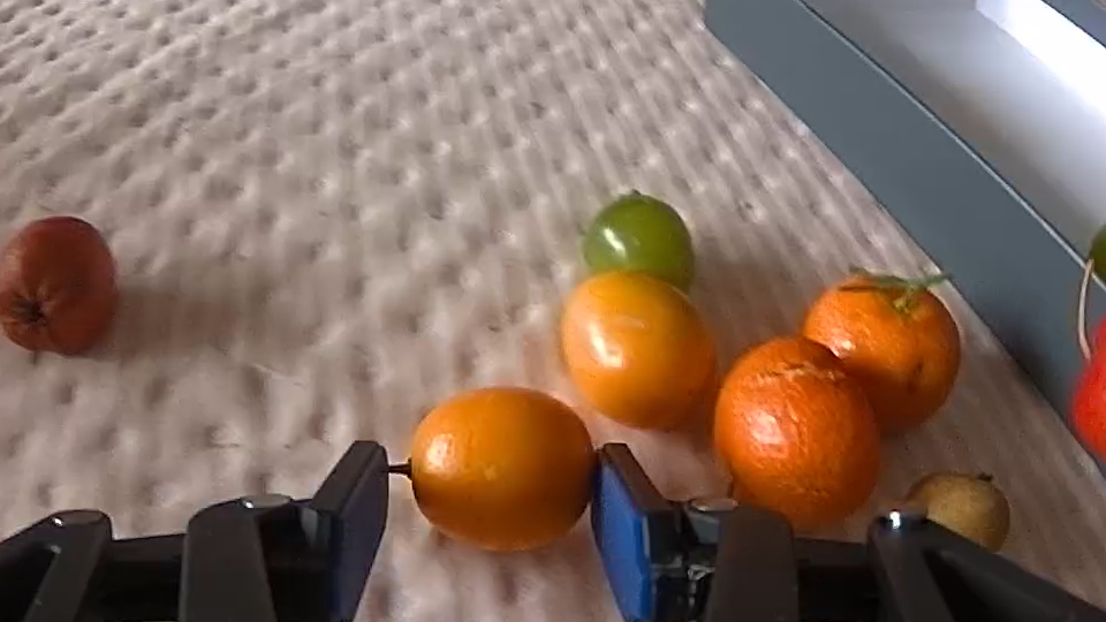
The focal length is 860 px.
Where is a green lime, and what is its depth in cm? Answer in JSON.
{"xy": [637, 234], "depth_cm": 20.7}
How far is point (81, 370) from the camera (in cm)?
19.5
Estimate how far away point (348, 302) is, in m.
0.217
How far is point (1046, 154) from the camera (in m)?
0.275
